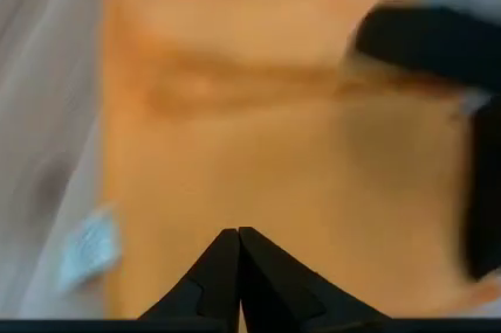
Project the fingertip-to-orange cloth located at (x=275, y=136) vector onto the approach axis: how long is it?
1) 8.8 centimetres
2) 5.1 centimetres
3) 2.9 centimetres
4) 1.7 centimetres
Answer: 1
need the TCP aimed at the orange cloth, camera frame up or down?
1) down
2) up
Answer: 2
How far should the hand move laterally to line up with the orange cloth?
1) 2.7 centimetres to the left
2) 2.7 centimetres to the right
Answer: 2
